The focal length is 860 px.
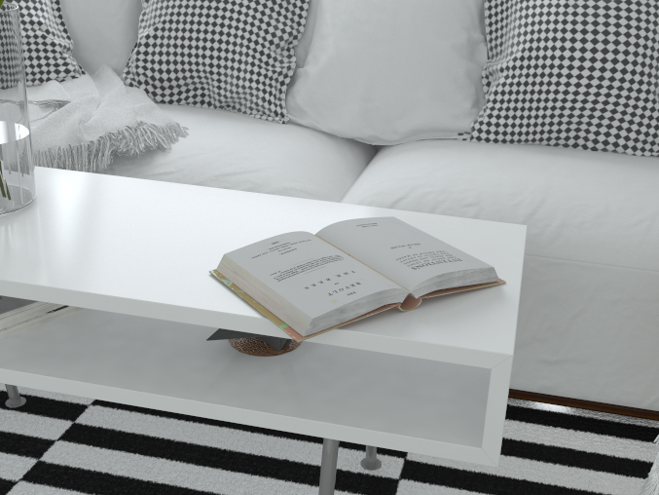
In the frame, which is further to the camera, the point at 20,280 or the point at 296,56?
the point at 296,56

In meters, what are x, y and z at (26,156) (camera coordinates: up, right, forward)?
(0.14, -0.47, 1.37)

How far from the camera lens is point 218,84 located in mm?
2266

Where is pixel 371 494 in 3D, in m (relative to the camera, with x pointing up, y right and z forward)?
(-0.45, 0.08, 1.56)

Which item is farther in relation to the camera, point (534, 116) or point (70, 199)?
point (534, 116)

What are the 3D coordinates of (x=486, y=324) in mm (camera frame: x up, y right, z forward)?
(-97, 197, 1079)

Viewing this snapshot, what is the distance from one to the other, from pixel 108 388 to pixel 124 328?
6.5 inches

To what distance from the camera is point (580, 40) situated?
2.00 metres

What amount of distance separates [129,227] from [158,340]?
18 centimetres

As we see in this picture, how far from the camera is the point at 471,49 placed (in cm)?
215

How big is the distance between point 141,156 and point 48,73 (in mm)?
530

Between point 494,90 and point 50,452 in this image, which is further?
point 494,90

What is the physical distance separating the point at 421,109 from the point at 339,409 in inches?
44.8

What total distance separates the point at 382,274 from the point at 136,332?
1.34ft

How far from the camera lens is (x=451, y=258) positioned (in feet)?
3.88

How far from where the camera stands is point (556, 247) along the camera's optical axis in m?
1.69

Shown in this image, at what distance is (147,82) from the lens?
2312mm

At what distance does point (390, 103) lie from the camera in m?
2.12

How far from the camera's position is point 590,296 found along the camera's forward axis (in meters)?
1.69

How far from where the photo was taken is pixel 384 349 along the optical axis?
3.44 feet

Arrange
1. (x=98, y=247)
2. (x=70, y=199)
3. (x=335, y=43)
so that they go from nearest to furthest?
(x=98, y=247), (x=70, y=199), (x=335, y=43)

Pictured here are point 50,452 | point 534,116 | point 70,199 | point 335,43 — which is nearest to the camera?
point 70,199

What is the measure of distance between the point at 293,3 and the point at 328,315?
4.74ft
